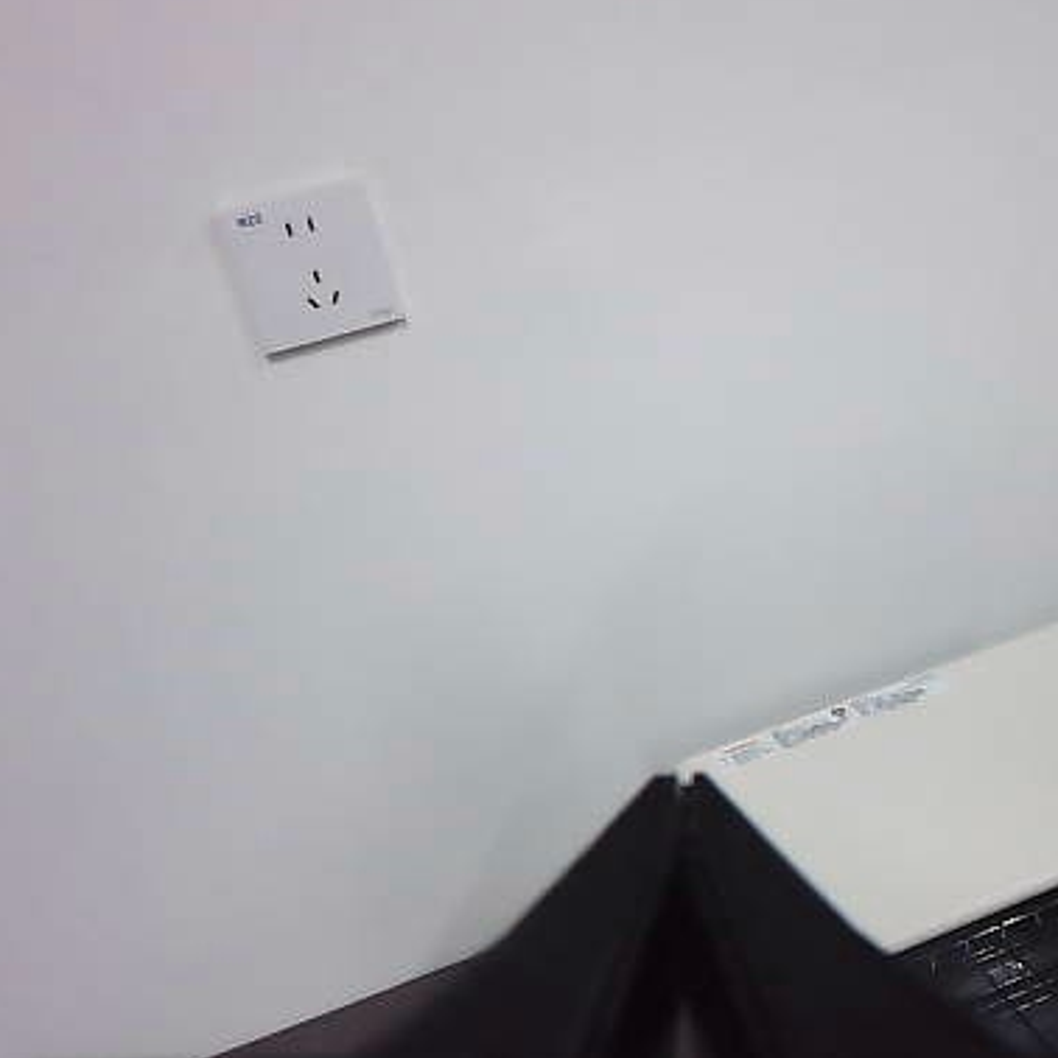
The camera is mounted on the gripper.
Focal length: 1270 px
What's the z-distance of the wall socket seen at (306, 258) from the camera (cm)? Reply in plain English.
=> The z-distance from the camera to the wall socket seen at (306, 258) is 75.8 cm.
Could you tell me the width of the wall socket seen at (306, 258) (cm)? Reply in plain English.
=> The wall socket seen at (306, 258) has a width of 8.6 cm.
